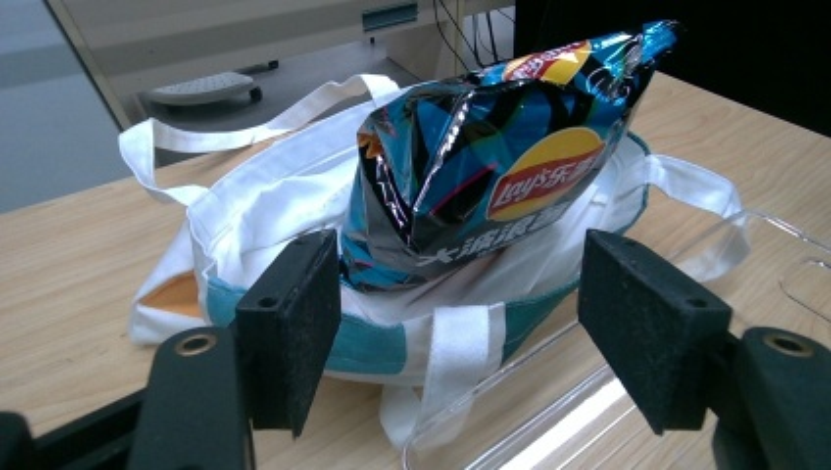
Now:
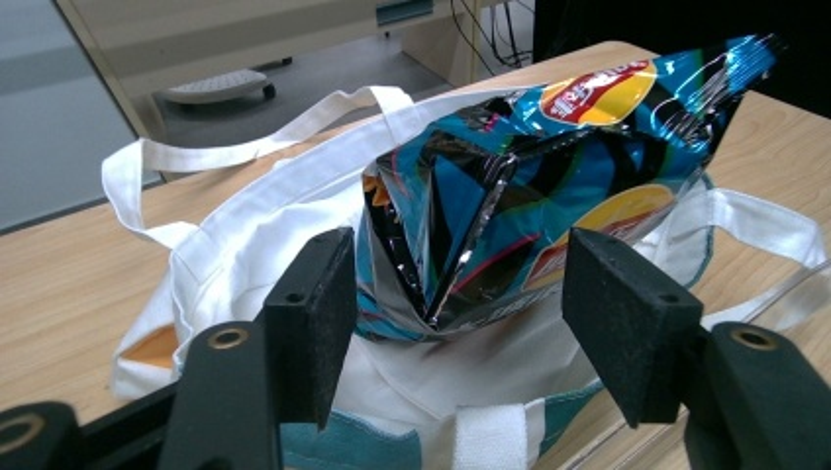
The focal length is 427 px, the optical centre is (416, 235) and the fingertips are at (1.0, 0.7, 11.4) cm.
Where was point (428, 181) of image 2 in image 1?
[411, 120]
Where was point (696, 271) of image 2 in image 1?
[633, 218]
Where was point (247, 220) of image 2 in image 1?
[251, 188]
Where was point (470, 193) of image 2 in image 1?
[442, 121]
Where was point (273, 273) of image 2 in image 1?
[273, 237]
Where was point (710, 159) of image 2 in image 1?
[630, 115]
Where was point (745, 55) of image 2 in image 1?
[655, 35]
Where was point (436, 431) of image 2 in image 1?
[418, 325]
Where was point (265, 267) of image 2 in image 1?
[266, 231]
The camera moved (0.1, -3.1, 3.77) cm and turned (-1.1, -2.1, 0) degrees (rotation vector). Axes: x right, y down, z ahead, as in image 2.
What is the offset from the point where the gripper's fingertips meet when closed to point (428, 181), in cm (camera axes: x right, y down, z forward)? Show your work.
Same point in image 1: (411, 120)
Lens distortion: small
Corrected for the turn = (411, 120) rotated by (1.1, 2.1, 0) degrees = (427, 111)
Disparity in y = 111 - 181 = -70 px
Pixels from centre = 111 - 235 = -124 px
Depth = (focal length * move down - pixels from centre * move ahead) / disparity = (427 * (-3.1) - (-124) * 3.77) / (-70) = (-1323.7 - (-467.48)) / (-70) = -856.22 / (-70) = 12.2 cm
Right of the camera = (x - centre x) * depth / focal length = (428 - 416) * 12.2 / 427 = 0.3 cm
Down from the camera = (y - centre y) * depth / focal length = (181 - 235) * 12.2 / 427 = -1.5 cm
From the fingertips = (right, down, depth) - fingertips = (0.3, -1.5, 12.2) - (1.0, 0.7, 11.4) = (-0.7, -2.2, 0.8) cm
Between the fingers? no
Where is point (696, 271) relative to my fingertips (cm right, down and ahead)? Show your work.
Same point in image 1: (633, 218)
Lens distortion: small
Corrected for the turn = (633, 218) rotated by (1.1, 2.1, 0) degrees = (653, 209)
Disparity in y = 209 - 271 = -62 px
Pixels from centre = 209 - 235 = -26 px
Depth = (focal length * move down - pixels from centre * move ahead) / disparity = (427 * (-3.1) - (-26) * 3.77) / (-62) = (-1323.7 - (-98.02)) / (-62) = -1225.68 / (-62) = 19.8 cm
Right of the camera ~ 13.2 cm
Down from the camera ~ 1.7 cm
From the fingertips = (right, down, depth) - fingertips = (13.2, 1.7, 19.8) - (1.0, 0.7, 11.4) = (12.2, 1.0, 8.4) cm
Between the fingers? no
